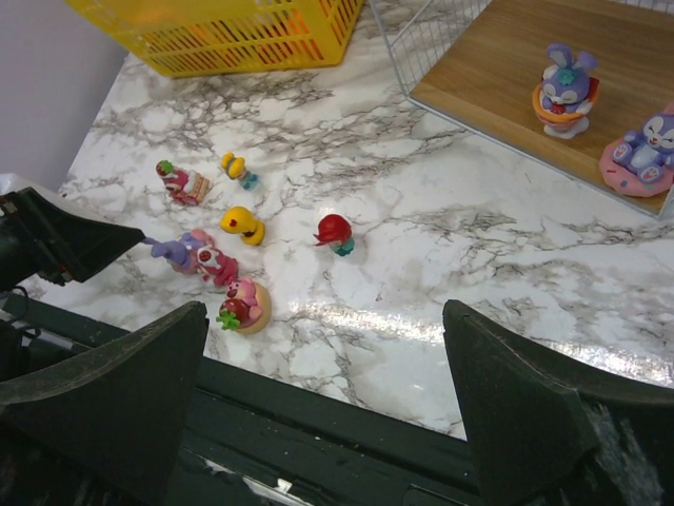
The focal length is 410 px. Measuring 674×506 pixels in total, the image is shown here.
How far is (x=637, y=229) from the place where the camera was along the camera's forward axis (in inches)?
13.92

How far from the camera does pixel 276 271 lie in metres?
0.50

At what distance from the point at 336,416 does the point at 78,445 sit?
35.2 centimetres

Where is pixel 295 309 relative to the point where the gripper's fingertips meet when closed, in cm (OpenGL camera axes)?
(-4.4, -4.1, -31.7)

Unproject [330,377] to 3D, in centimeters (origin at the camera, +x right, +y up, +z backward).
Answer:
(-1.0, -12.4, -41.9)

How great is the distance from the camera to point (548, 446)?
2.89 inches

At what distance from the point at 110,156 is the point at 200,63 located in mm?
244

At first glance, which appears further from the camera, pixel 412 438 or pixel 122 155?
pixel 122 155

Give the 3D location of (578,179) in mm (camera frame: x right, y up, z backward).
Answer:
(227, 72, -389)

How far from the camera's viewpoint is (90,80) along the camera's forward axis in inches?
33.07

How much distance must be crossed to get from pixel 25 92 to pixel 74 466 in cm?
91.2

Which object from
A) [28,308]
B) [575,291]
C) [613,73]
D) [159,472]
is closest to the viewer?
[159,472]

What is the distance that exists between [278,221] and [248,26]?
0.27 meters

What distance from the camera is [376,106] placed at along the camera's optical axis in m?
0.53

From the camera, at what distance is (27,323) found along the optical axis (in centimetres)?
66.6

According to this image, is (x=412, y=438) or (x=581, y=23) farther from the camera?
(x=581, y=23)

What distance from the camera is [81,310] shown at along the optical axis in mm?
621

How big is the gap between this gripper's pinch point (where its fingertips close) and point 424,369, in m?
0.26

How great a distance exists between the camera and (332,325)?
44.0 centimetres

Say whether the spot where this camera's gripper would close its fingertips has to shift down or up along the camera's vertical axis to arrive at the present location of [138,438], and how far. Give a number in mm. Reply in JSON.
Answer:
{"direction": "down", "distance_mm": 24}

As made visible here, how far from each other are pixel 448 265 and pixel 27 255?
0.40 m

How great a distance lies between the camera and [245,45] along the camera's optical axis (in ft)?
1.95

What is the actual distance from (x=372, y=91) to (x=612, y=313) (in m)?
0.38

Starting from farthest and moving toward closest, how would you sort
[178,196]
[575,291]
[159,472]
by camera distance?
[178,196]
[575,291]
[159,472]

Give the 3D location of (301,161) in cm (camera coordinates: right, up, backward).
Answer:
(-5.0, 12.3, -54.6)

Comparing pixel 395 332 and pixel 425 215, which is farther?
pixel 425 215

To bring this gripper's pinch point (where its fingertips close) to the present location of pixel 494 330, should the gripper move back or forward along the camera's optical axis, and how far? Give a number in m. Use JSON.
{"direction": "back", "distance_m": 0.041}
